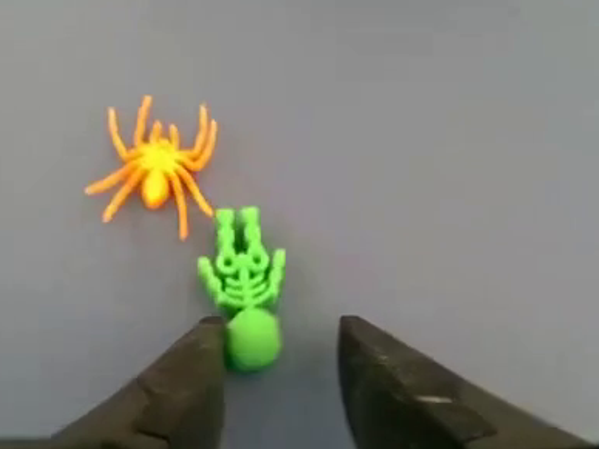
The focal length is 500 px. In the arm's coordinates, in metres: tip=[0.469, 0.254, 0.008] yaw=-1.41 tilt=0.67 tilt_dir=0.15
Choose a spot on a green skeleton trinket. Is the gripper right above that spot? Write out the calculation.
Green skeleton trinket: at (244, 284)
Spot straight below the gripper: (283, 342)
Gap right in the picture ≈ -0.008 m
Gap up in the picture ≈ 0.011 m
Picture right, in the arm's axes = (cos(yaw), sin(yaw)) = (cos(-1.41), sin(-1.41)) = (0.160, -0.987)
Picture up, in the arm's axes = (-sin(yaw), cos(yaw)) = (0.987, 0.160)
Move = gap right · picture right + gap up · picture up = -0.008 · (0.160, -0.987) + 0.011 · (0.987, 0.160) = (0.010, 0.010) m
Goal = tip + move = (0.469, 0.254) + (0.010, 0.010) = (0.479, 0.264) m
Distance to move = √(0.010² + 0.010²) = 0.014 m
Lined up (within 0.02 m)? 0.014 < 0.02, so yes
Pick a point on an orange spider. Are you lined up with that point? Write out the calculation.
Orange spider: at (155, 165)
Spot straight below the gripper: (283, 342)
Gap right in the picture ≈ -0.030 m
Gap up in the picture ≈ 0.041 m
Picture right, in the arm's axes = (cos(yaw), sin(yaw)) = (cos(-1.41), sin(-1.41)) = (0.160, -0.987)
Picture up, in the arm's axes = (-sin(yaw), cos(yaw)) = (0.987, 0.160)
Move = gap right · picture right + gap up · picture up = -0.030 · (0.160, -0.987) + 0.041 · (0.987, 0.160) = (0.036, 0.036) m
Goal = tip + move = (0.469, 0.254) + (0.036, 0.036) = (0.505, 0.290) m
Distance to move = √(0.036² + 0.036²) = 0.051 m
Lined up (within 0.02 m)? 0.051 ≥ 0.02, so no
